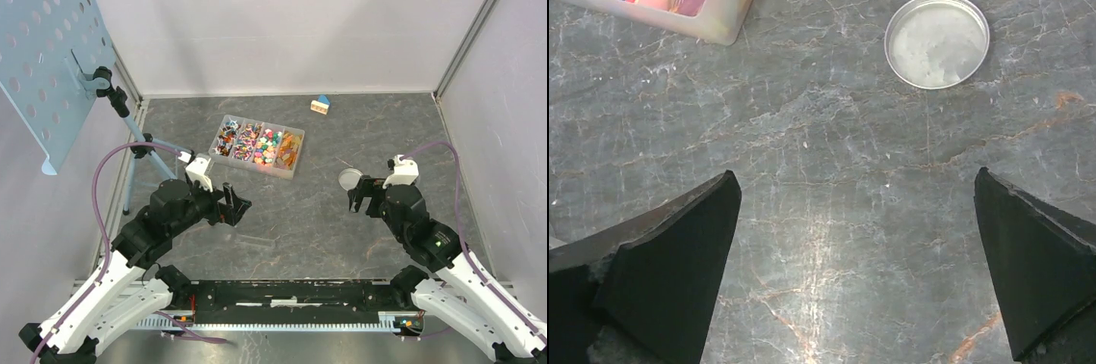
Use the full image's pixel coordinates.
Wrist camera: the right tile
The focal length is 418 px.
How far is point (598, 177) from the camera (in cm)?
40.3
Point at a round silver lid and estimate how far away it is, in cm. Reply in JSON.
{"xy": [936, 42], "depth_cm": 34.9}
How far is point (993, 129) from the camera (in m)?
0.324
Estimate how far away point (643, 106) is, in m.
0.409
